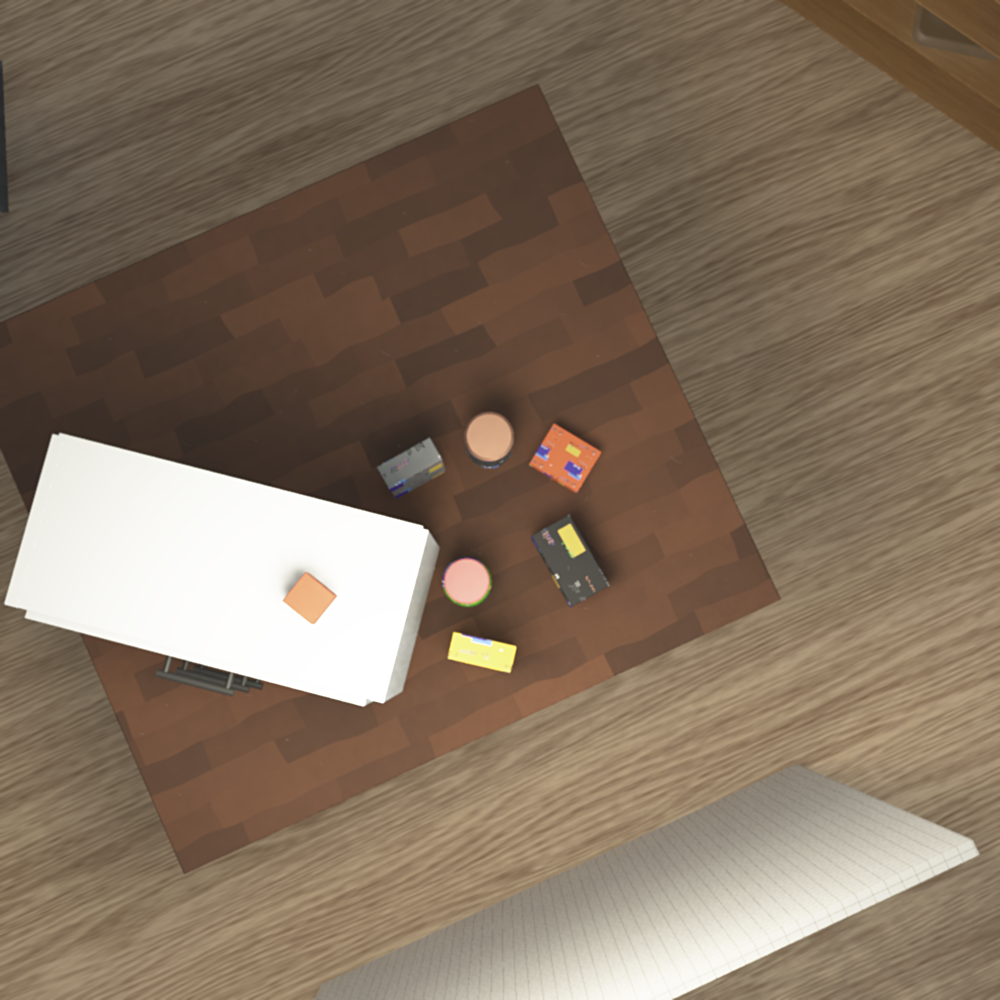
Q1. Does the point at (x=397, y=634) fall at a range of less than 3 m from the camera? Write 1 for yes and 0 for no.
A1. 1

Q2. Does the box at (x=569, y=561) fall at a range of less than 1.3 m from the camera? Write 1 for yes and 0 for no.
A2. 0

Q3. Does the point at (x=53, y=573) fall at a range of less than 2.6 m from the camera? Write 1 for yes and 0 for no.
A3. 1

